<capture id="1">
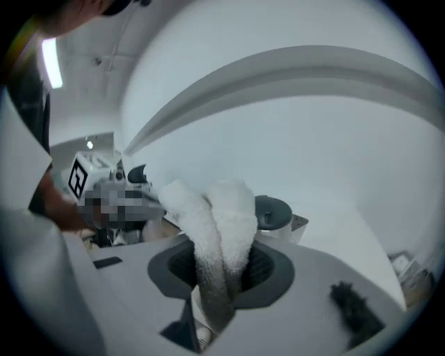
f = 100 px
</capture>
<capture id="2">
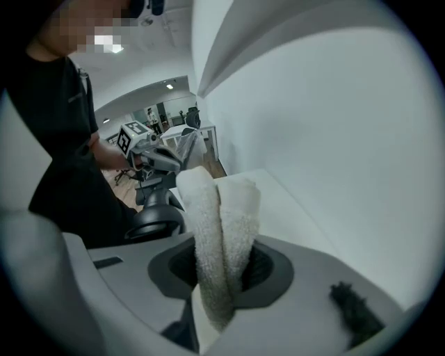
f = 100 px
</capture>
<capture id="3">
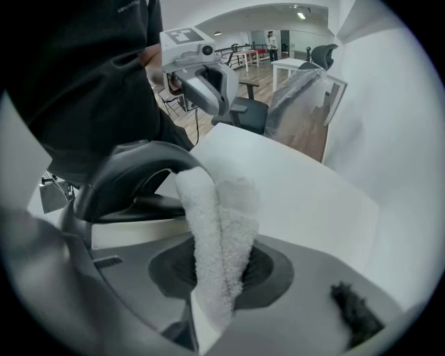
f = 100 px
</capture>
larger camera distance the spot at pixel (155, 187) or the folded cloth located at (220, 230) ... the spot at pixel (155, 187)
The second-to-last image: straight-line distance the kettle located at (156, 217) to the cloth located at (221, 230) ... 94 mm
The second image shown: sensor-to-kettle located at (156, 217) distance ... 118 mm
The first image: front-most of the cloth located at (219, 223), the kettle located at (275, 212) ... the cloth
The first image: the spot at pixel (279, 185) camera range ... 511 mm
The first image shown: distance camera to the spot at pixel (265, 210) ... 166 mm
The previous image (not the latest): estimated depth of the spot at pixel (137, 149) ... 214 mm
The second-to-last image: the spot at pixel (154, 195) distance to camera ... 166 mm
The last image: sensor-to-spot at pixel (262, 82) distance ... 2052 mm
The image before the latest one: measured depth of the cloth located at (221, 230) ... 77 mm
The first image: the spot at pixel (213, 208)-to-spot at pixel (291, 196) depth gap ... 409 mm
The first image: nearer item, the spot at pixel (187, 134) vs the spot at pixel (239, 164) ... the spot at pixel (239, 164)
